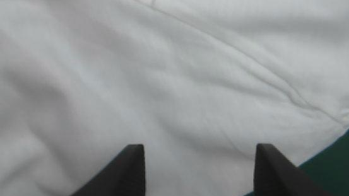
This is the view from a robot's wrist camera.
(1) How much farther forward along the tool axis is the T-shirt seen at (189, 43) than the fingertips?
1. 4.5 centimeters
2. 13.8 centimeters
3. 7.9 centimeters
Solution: 1. 4.5 centimeters
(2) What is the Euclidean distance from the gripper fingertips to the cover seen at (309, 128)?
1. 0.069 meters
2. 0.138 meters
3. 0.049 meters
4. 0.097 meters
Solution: 1. 0.069 meters
